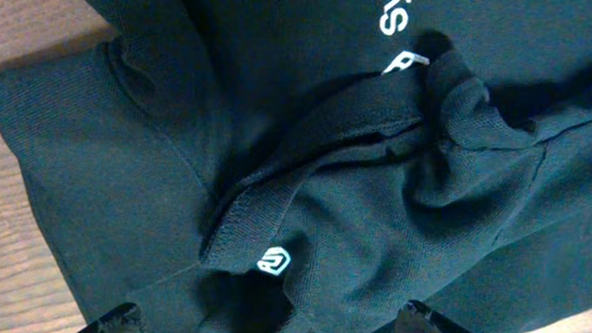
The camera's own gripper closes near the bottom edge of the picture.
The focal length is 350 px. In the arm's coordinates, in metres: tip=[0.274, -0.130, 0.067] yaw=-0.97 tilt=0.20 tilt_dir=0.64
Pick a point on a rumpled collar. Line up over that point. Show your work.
Rumpled collar: pixel (279, 212)
Going straight down, the gripper lands at: (269, 251)
Error right in the image ≈ 0.004 m
Error up in the image ≈ 0.018 m
Image right, in the arm's axes = (cos(yaw), sin(yaw)) = (cos(-0.97), sin(-0.97)) = (0.565, -0.825)
Image up, in the arm's axes = (-sin(yaw), cos(yaw)) = (0.825, 0.565)
Move = error right × image right + error up × image up = 0.004 × (0.565, -0.825) + 0.018 × (0.825, 0.565) = (0.017, 0.007) m
New position = tip + move = (0.274, -0.130) + (0.017, 0.007) = (0.291, -0.123) m
Distance to move = √(0.017² + 0.007²) = 0.018 m
Lined up before moving (within 0.02 m)? 0.018 < 0.02, so yes
